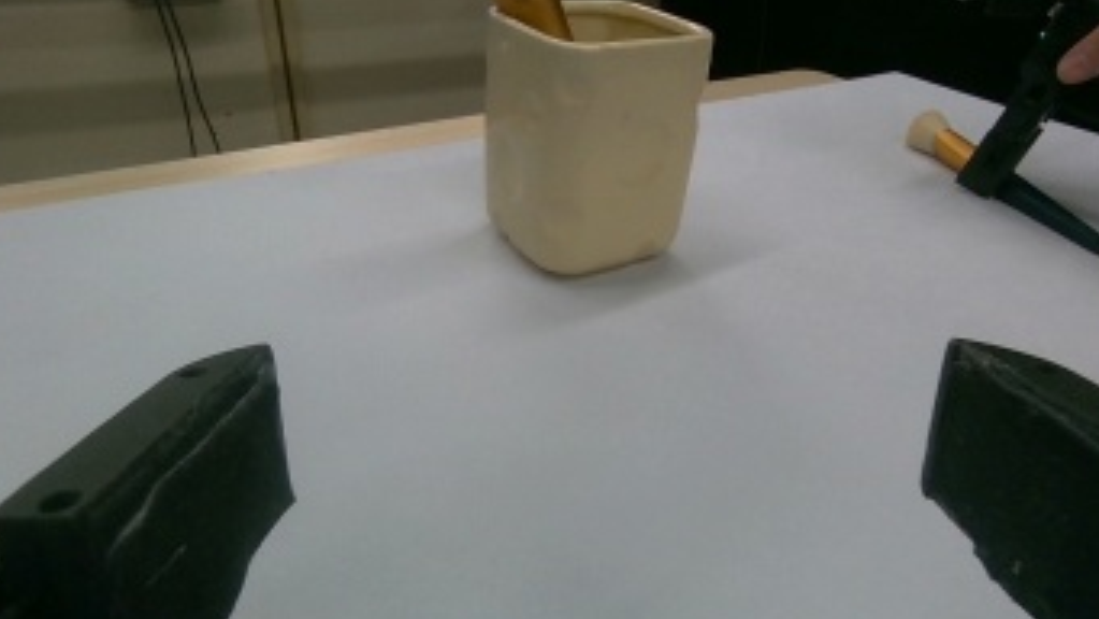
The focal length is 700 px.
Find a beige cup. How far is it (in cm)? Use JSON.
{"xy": [594, 95], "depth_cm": 27.9}
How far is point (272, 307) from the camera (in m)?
0.305
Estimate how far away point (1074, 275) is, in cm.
36.3
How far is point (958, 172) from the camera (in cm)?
45.4
